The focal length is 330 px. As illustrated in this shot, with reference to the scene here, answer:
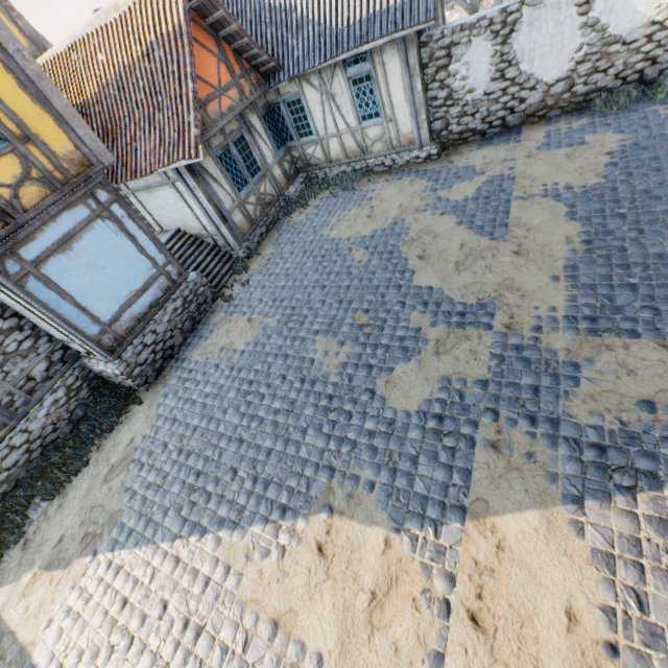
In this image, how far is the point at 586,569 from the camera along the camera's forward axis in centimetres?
362

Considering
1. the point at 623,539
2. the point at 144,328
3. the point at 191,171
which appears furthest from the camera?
the point at 191,171

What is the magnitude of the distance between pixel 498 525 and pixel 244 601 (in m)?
3.54

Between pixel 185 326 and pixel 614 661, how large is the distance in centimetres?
954

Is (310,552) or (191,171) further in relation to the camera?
(191,171)

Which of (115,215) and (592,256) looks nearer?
(592,256)

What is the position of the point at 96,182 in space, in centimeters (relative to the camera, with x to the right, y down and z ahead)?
(-514, -329, 723)

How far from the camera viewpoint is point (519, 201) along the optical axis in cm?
792

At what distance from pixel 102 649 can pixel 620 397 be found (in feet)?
26.7

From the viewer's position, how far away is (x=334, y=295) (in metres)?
8.12

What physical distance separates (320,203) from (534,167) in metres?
6.41

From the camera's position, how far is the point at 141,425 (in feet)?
25.0

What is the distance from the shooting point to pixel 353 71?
9711 mm

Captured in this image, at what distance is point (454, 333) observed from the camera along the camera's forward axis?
6.18 meters

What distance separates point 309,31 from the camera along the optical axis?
9547mm

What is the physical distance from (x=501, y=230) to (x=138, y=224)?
854cm

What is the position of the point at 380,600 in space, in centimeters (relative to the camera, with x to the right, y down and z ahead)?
(57, 325, 407)

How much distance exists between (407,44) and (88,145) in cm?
828

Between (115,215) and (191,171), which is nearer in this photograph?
(115,215)

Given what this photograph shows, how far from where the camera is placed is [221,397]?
7277 mm

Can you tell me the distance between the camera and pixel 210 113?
28.9 feet

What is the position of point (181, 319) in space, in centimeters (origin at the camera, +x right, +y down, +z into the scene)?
(-411, -38, 897)

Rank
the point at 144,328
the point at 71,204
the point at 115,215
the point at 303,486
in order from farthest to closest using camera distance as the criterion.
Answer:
1. the point at 144,328
2. the point at 115,215
3. the point at 71,204
4. the point at 303,486
